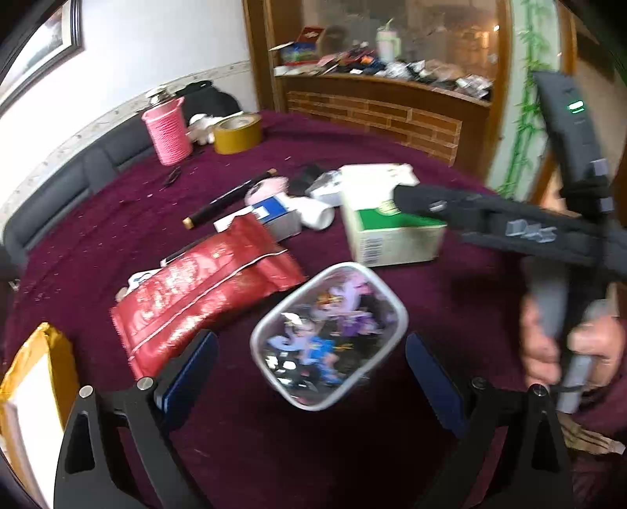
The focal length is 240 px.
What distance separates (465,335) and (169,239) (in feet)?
1.098

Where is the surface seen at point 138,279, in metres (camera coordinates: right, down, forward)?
(-0.181, 0.017, 0.201)

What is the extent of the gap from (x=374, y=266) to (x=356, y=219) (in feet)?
0.184

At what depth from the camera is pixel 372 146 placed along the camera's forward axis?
0.388m

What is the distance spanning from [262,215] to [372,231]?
0.105 m

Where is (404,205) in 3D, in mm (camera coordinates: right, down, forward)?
(57, -36, 139)

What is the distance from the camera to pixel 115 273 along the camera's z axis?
0.765 ft

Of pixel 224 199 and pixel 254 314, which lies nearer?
pixel 254 314

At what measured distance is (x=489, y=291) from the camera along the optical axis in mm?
183

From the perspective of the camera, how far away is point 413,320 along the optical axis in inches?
6.93

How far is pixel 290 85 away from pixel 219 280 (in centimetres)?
138.2

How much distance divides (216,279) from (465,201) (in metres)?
0.170

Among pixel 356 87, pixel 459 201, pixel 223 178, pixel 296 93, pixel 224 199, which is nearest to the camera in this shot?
pixel 459 201

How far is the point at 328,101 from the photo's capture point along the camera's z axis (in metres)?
0.986

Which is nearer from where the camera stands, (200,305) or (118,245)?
(200,305)

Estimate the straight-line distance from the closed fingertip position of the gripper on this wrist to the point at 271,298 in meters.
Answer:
0.071

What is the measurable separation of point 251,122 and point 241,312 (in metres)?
0.408

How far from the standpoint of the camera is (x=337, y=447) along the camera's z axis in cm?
11.9

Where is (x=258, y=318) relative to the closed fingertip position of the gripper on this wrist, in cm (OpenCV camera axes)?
(-4.4, 1.0, 5.6)

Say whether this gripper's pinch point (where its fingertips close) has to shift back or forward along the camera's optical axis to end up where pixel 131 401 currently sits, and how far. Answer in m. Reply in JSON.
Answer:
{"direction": "back", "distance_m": 0.079}

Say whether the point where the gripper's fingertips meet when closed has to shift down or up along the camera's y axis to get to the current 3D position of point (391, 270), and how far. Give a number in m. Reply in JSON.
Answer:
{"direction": "up", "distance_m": 0.028}

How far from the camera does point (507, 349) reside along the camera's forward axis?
144 mm

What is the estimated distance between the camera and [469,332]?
16.1 cm

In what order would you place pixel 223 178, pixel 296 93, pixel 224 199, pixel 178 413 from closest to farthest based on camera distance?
pixel 178 413, pixel 224 199, pixel 223 178, pixel 296 93

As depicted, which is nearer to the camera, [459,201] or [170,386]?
[170,386]

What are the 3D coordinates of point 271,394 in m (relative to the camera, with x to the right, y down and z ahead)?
(-0.028, 0.091, 0.146)

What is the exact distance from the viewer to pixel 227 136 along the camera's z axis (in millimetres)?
405
